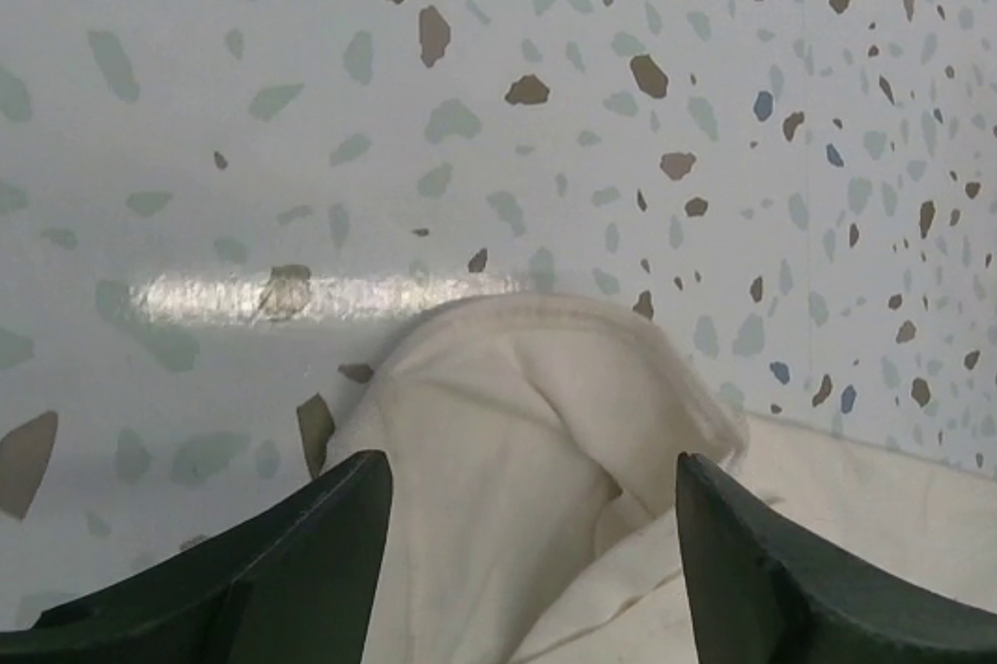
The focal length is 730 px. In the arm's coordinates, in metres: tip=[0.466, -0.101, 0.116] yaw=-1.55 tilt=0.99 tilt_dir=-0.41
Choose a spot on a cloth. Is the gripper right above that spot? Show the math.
Cloth: at (531, 648)
Where the gripper would land: (370, 427)
Offset right in the image ≈ 0.057 m
Offset up in the image ≈ -0.081 m
Image right, in the arm's axes = (cos(yaw), sin(yaw)) = (cos(-1.55), sin(-1.55)) = (0.021, -1.000)
Image up, in the arm's axes = (-sin(yaw), cos(yaw)) = (1.000, 0.021)
Move = offset right * image right + offset up * image up = 0.057 * (0.021, -1.000) + (-0.081) * (1.000, 0.021) = (-0.080, -0.059) m
New position = tip + move = (0.466, -0.101) + (-0.080, -0.059) = (0.386, -0.160) m
Distance to move = sqrt((-0.080)^2 + (-0.059)^2) = 0.099 m
Lined up (within 0.02 m)? 0.099 >= 0.02, so no
